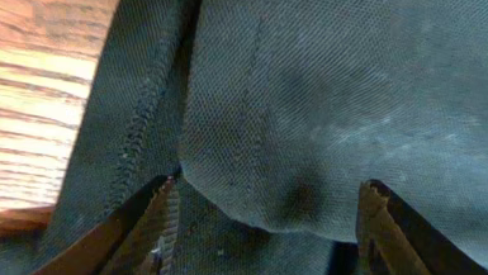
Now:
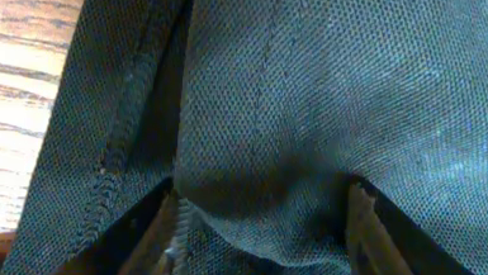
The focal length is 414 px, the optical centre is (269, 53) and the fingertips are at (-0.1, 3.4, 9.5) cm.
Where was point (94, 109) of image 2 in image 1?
[118, 106]
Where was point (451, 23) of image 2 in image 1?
[396, 37]
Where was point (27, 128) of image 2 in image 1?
[64, 121]
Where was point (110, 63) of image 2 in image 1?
[132, 70]
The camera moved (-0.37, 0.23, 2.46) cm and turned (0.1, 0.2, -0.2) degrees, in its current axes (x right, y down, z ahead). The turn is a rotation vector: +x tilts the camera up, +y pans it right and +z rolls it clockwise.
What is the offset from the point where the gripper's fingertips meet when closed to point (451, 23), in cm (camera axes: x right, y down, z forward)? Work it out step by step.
Same point in image 1: (396, 37)
Lens distortion: small
With the camera's turn undone = (396, 37) rotated by (-0.1, -0.2, 0.2) degrees = (394, 38)
Parallax in x = 394 - 451 = -57 px
Pixels from centre = 394 - 269 = 125 px
Depth = (focal length * move right - pixels from centre * move ahead) / parallax = (414 * (-0.37) - 125 * 2.46) / (-57) = (-153.18 - 307.5) / (-57) = -460.68 / (-57) = 8.1 cm
Right of the camera = (x - centre x) * depth / focal length = (451 - 269) * 8.1 / 414 = 3.6 cm
Down from the camera = (y - centre y) * depth / focal length = (23 - 53) * 8.1 / 414 = -0.6 cm
Offset = (right, down, depth) - fingertips = (3.6, -0.6, 8.1) - (-0.1, 3.4, 9.5) = (3.7, -4.0, -1.4) cm
Between the fingers? no
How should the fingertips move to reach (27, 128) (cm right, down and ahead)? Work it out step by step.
Same point in image 1: (64, 121)
Lens distortion: small
With the camera's turn undone = (64, 121) rotated by (-0.1, -0.2, 0.2) degrees = (62, 121)
Parallax in x = 62 - 27 = 35 px
Pixels from centre = 62 - 269 = -207 px
Depth = (focal length * move right - pixels from centre * move ahead) / parallax = (414 * (-0.37) - (-207) * 2.46) / 35 = (-153.18 - (-509.22)) / 35 = 356.04 / 35 = 10.2 cm
Right of the camera = (x - centre x) * depth / focal length = (27 - 269) * 10.2 / 414 = -6.0 cm
Down from the camera = (y - centre y) * depth / focal length = (128 - 53) * 10.2 / 414 = 1.8 cm
Offset = (right, down, depth) - fingertips = (-6.0, 1.8, 10.2) - (-0.1, 3.4, 9.5) = (-5.9, -1.6, 0.7) cm
Between the fingers? no
